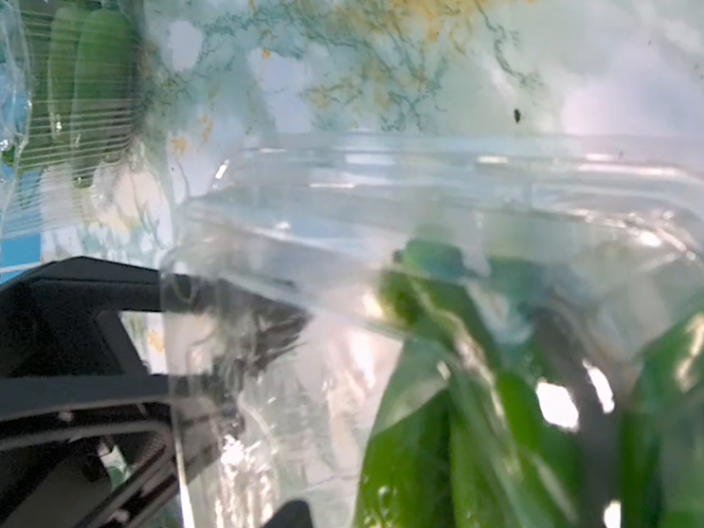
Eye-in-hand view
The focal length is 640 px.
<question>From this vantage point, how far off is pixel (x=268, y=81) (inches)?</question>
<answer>9.7in.</answer>
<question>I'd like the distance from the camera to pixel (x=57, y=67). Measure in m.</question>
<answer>0.365m.</answer>
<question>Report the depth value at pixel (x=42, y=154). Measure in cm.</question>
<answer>Estimated at 38.9cm.</answer>
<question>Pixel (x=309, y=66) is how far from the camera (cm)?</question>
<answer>Roughly 22.2cm from the viewpoint.</answer>
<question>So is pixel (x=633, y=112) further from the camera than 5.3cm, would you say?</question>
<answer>yes</answer>
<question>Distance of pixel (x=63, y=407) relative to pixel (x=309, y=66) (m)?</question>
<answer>That's roughly 0.114m.</answer>
